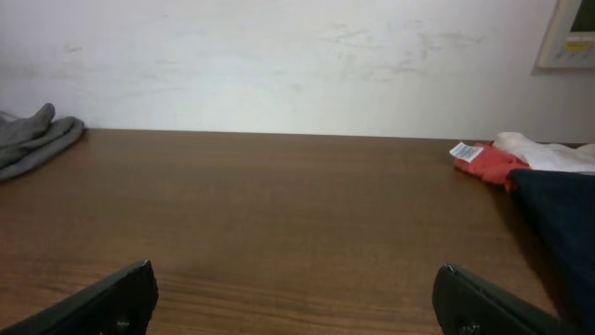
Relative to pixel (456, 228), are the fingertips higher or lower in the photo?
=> The fingertips are lower in the photo.
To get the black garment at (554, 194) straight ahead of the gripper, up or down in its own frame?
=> Shift down.
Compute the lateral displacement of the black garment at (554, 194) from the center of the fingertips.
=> Best guess: 319 mm right.
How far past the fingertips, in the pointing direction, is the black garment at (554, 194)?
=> 252 mm in the pointing direction.
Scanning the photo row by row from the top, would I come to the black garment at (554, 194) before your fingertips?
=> Yes.
